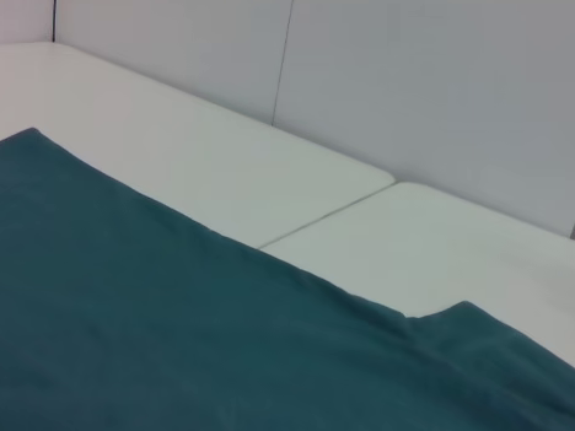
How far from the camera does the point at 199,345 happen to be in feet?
1.559

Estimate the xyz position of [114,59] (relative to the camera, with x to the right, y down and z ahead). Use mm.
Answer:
(-244, -221, 1062)

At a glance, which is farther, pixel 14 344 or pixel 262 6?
pixel 262 6

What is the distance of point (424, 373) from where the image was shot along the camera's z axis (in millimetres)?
487

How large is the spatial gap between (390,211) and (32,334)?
404mm

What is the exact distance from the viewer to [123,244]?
0.578m

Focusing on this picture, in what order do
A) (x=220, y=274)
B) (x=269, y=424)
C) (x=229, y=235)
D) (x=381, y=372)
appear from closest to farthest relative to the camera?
(x=269, y=424) < (x=381, y=372) < (x=220, y=274) < (x=229, y=235)

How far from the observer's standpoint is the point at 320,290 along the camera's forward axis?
56.3 centimetres

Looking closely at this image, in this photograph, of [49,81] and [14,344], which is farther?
[49,81]

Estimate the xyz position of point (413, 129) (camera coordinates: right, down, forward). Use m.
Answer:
(0.142, -0.097, 0.849)

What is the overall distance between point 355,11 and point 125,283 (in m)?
0.471

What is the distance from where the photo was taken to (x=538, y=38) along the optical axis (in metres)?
0.755

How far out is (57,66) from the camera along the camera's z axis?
0.998 meters

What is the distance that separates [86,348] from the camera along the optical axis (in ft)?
1.486

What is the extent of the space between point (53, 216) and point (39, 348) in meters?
0.179

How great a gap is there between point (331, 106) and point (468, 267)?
0.311 meters

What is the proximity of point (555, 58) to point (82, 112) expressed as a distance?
51.0 centimetres

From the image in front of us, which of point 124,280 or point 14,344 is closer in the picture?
point 14,344

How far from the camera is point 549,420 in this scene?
46.4 centimetres

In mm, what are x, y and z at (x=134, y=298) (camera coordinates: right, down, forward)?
(-105, 57, 512)

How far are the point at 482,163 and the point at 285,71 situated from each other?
0.878ft

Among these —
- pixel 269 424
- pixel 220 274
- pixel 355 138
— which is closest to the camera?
pixel 269 424

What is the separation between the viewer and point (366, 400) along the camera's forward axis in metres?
0.453
